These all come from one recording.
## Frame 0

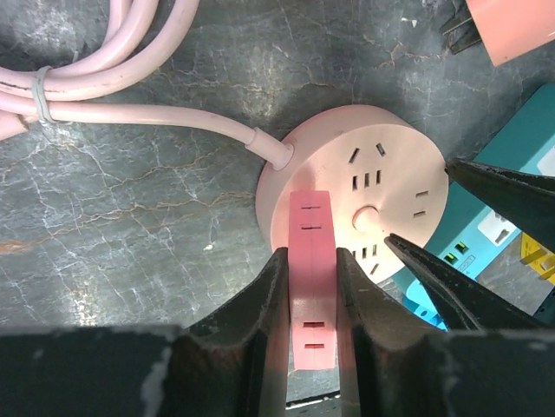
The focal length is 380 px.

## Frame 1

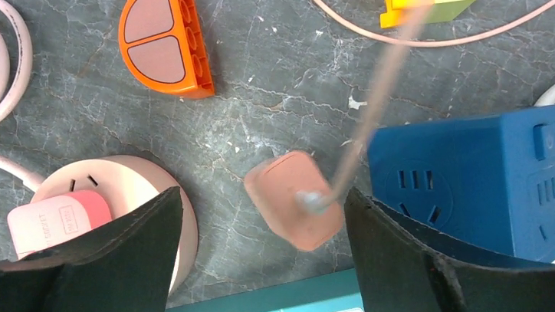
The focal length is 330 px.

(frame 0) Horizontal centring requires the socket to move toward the left.
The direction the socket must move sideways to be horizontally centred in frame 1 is right.
